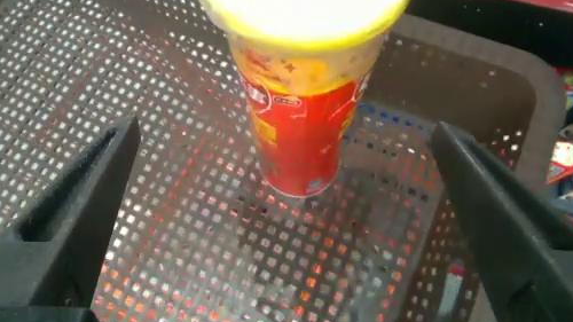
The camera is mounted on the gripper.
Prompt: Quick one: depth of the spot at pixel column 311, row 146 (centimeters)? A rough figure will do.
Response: 20 centimeters or so.

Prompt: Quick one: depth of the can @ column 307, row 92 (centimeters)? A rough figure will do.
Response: 14 centimeters or so.

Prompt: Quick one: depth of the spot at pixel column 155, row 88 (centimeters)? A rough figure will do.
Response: 34 centimeters or so.

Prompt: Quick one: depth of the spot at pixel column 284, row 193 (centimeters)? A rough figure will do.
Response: 30 centimeters or so.

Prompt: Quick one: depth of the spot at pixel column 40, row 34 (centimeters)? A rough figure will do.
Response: 35 centimeters or so.

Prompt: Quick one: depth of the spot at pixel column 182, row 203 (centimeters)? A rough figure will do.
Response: 31 centimeters or so.

